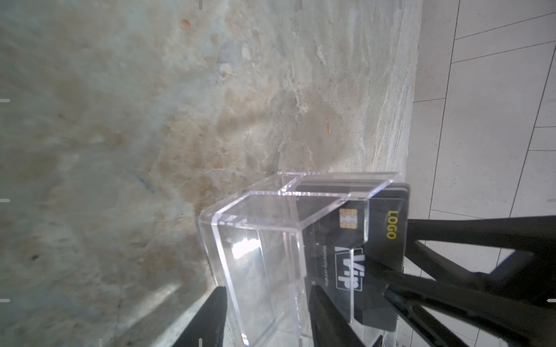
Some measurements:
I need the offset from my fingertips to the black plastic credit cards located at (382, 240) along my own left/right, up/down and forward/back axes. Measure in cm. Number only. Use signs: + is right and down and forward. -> [5.8, -1.9, 1.3]
